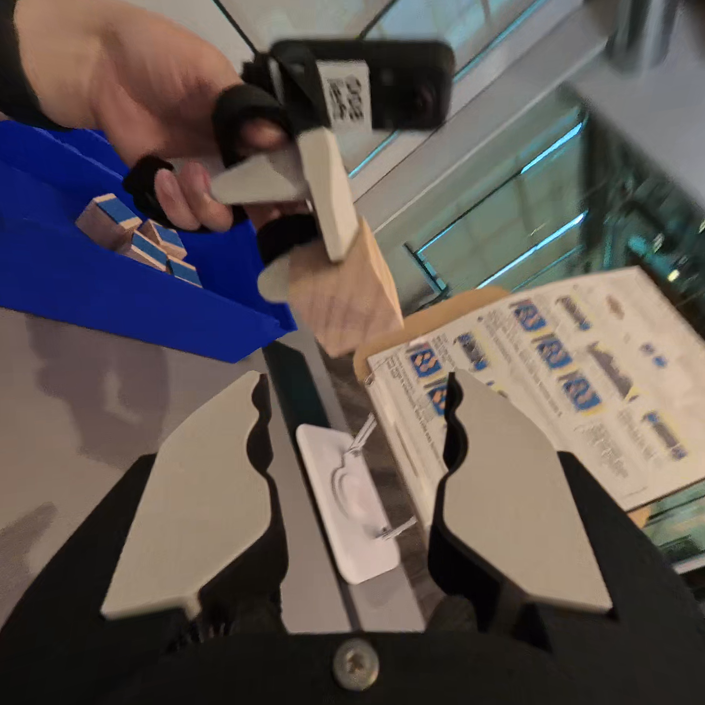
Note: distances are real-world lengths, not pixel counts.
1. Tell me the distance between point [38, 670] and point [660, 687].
84 millimetres
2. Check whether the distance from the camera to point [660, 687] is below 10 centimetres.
Yep
